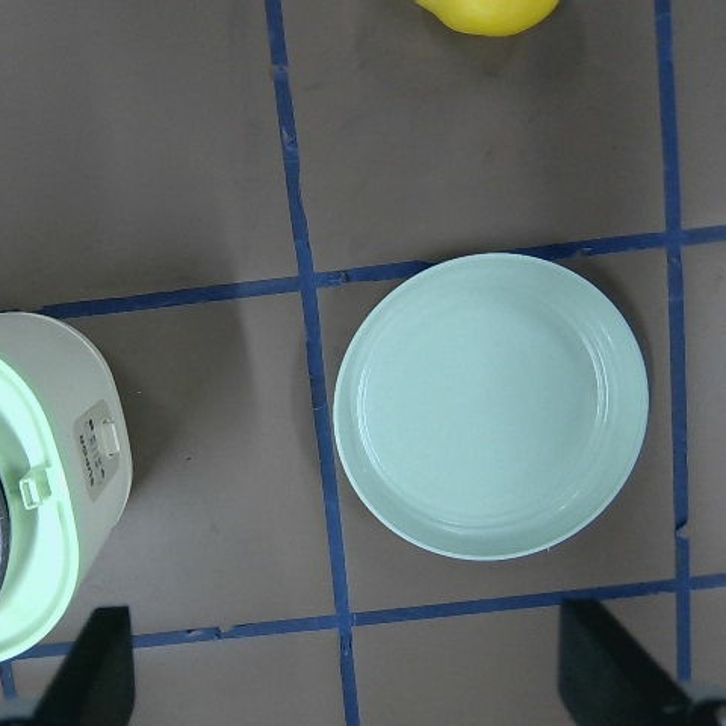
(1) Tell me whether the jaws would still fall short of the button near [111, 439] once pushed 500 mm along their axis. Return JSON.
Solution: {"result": false}
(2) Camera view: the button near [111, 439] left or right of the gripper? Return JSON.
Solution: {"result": "left"}
